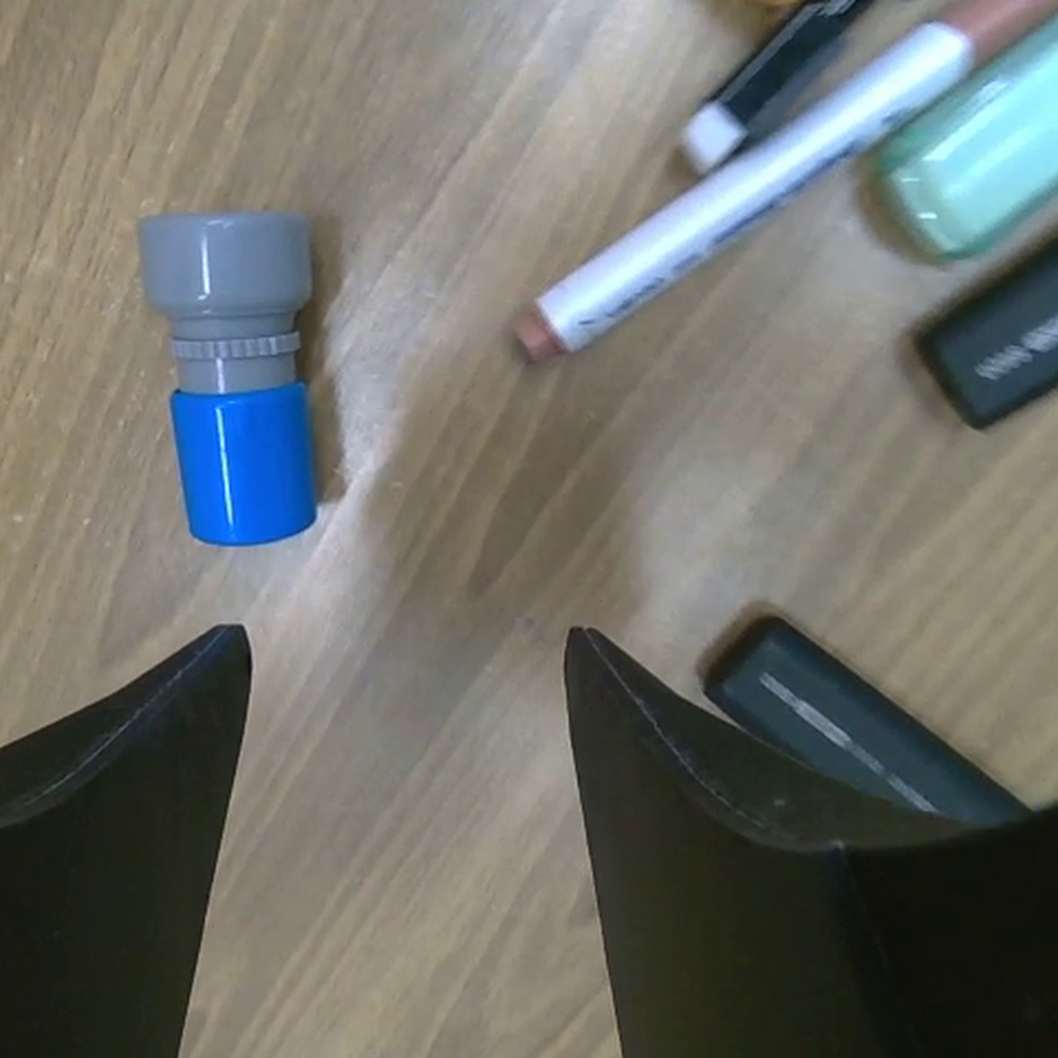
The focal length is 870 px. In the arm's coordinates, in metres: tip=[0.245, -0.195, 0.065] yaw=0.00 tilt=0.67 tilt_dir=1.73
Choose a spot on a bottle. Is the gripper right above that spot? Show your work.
Bottle: pixel (988, 155)
Where the gripper would land: (442, 573)
Error right in the picture ≈ 0.101 m
Error up in the picture ≈ 0.084 m
Picture right, in the arm's axes = (cos(yaw), sin(yaw)) = (cos(0.00), sin(0.00)) = (1.000, 0.000)
Picture up, in the arm's axes = (-sin(yaw), cos(yaw)) = (0.000, 1.000)
Move = error right · picture right + error up · picture up = 0.101 · (1.000, 0.000) + 0.084 · (0.000, 1.000) = (0.101, 0.084) m
Goal = tip + move = (0.245, -0.195) + (0.101, 0.084) = (0.346, -0.111) m
Length of the move = √(0.101² + 0.084²) = 0.131 m
Lined up (within 0.02 m)? 0.131 ≥ 0.02, so no
